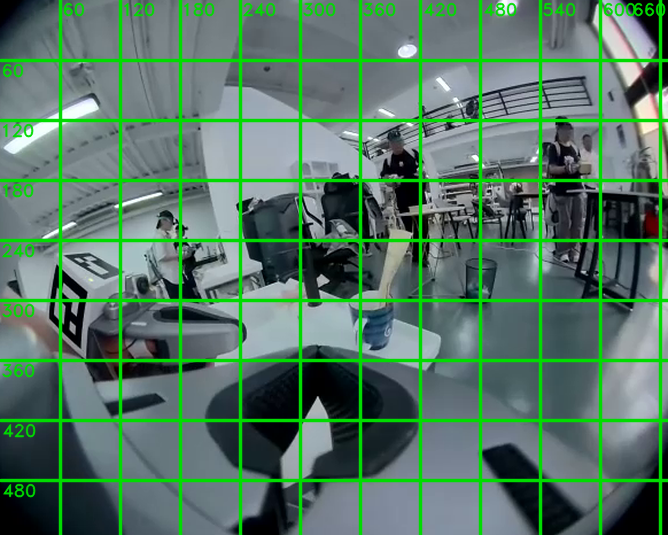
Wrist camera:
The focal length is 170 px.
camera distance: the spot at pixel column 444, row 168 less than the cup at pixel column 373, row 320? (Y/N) N
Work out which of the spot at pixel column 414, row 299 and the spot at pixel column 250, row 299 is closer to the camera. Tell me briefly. Going with the spot at pixel column 250, row 299.
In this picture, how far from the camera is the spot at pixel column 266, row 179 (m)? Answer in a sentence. That's 2.57 m.
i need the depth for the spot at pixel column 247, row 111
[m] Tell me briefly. Somewhere near 2.14 m.
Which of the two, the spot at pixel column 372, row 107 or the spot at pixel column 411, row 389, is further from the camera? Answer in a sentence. That would be the spot at pixel column 372, row 107.
